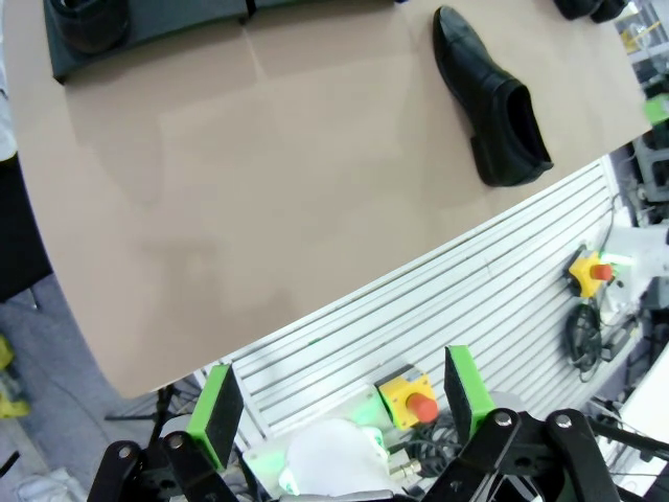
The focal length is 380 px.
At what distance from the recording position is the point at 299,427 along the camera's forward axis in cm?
56.2

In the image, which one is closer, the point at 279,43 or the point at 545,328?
the point at 279,43

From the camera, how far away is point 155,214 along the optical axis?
1.205ft

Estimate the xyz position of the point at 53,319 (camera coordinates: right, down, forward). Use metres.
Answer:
(-0.990, 0.219, 1.052)

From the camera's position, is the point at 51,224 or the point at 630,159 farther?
the point at 630,159

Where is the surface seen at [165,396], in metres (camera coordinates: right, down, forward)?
(-0.444, 0.362, 0.867)

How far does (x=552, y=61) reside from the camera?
549 millimetres

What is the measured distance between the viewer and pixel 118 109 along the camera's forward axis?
0.35 m

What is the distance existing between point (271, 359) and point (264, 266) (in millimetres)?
206

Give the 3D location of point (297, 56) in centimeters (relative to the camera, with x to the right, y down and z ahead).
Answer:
(-4.8, -23.7, 40.8)

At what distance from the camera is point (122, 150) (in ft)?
1.16

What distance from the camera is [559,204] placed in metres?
0.73

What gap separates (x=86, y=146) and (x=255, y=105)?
19.7 centimetres

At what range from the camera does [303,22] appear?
1.338 feet

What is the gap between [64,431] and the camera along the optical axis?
105.4cm

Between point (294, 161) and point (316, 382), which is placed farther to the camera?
point (316, 382)

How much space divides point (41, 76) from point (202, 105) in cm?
21.4

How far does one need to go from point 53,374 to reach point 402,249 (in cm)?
132.4

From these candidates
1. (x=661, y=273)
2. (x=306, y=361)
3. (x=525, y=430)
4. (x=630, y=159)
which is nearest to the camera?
(x=525, y=430)

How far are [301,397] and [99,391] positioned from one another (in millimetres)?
987

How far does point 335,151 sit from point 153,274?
245mm

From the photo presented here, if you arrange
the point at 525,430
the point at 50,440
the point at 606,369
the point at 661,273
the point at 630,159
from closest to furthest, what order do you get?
the point at 525,430
the point at 661,273
the point at 606,369
the point at 50,440
the point at 630,159

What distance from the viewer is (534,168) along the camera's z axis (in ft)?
1.36
